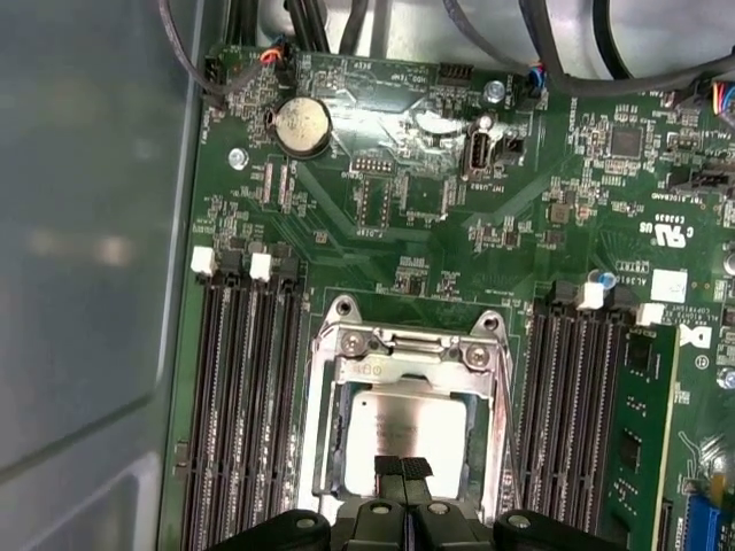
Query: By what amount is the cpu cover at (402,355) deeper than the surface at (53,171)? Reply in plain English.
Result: About 6.4 cm further away.
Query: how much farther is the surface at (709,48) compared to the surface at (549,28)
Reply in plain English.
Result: Close to 5.2 cm.
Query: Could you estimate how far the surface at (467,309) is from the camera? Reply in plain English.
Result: It's 17.3 cm away.
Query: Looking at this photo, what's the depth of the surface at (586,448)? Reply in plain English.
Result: Depth: 16.9 cm.
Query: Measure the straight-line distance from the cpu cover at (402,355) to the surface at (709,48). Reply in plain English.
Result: Straight line: 17.8 cm.
